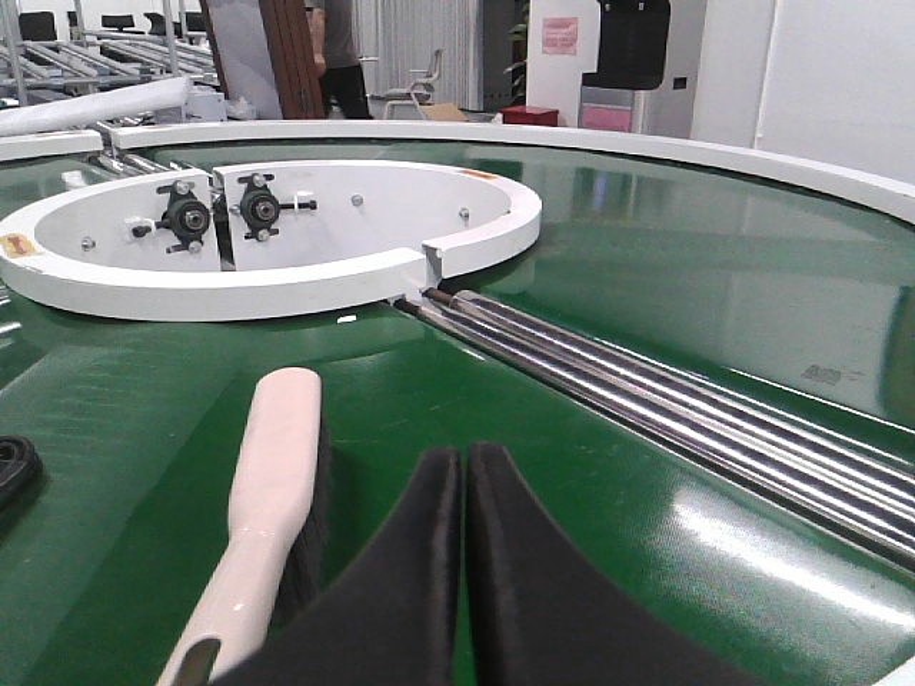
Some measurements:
To get my fingers lined up with the broom at (x=273, y=488), which way and how far do I move sideways? Report lengths in centimetres. Number only. Positive means left.
Answer:
8.0
Estimate how much forward motion is left before the fingertips come level with the broom at (x=273, y=488). Report lengths in centimetres. Number only.
Answer:
16.6
